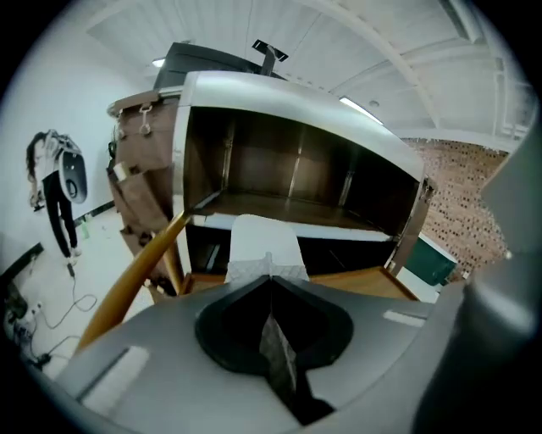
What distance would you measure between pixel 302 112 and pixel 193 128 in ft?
0.750

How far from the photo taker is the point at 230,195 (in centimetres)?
53.0

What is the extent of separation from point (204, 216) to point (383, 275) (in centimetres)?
61.7

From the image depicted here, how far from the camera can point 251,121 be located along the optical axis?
253 millimetres

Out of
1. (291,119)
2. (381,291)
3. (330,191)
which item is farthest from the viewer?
(330,191)

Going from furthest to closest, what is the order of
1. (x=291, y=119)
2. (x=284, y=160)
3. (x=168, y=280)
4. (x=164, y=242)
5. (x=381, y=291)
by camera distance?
(x=284, y=160)
(x=168, y=280)
(x=381, y=291)
(x=291, y=119)
(x=164, y=242)

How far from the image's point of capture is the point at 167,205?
0.245 m

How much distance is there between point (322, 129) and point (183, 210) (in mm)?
342

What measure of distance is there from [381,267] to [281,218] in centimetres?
43.3

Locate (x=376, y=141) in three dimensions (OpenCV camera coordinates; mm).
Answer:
(255, -181, 231)

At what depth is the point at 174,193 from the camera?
241mm

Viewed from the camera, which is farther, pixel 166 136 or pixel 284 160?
pixel 284 160

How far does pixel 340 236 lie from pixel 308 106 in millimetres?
357

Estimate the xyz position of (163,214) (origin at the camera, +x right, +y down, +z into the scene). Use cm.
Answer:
(-24.3, -0.2, 23.9)

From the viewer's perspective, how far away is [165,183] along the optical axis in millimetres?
227

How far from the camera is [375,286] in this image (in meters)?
0.311

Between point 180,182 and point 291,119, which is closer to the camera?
point 291,119

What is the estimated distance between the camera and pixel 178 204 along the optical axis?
0.823 ft

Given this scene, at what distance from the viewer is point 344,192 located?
0.728 m

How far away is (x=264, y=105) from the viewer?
186mm

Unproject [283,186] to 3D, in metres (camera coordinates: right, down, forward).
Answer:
(0.067, -0.162, 0.682)

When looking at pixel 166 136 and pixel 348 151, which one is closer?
pixel 166 136

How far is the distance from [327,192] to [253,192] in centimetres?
43.5
